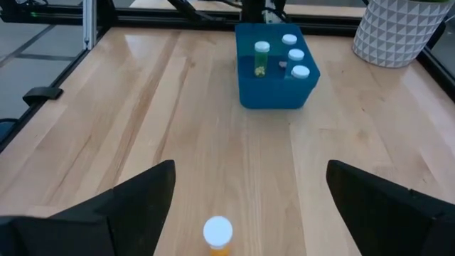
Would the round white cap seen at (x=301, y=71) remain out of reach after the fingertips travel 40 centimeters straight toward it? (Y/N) N.
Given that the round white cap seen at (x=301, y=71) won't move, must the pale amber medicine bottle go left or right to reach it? Right.
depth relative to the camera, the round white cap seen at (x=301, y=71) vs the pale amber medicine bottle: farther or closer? Farther.
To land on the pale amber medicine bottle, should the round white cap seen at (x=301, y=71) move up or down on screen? Down.
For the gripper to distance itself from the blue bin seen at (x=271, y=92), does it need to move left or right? Left.
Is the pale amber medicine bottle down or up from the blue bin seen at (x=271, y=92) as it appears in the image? Down.
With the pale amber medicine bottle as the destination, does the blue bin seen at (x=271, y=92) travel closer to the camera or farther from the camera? Closer.
